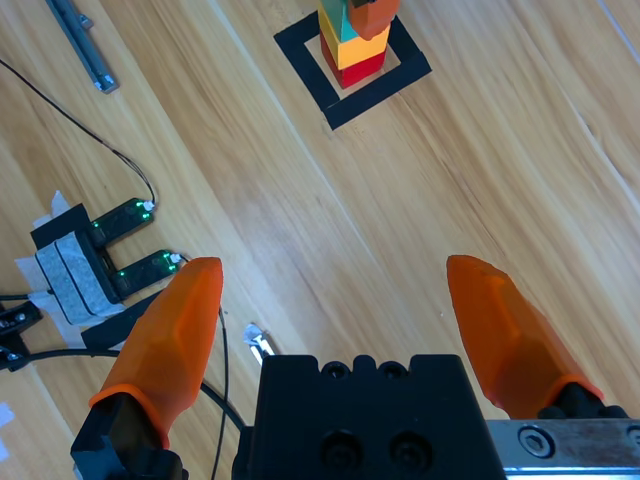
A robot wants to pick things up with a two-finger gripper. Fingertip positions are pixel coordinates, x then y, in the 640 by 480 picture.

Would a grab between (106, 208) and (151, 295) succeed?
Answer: Yes

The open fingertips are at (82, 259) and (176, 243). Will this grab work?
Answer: No

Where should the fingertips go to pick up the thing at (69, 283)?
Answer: [[91, 216], [138, 304]]

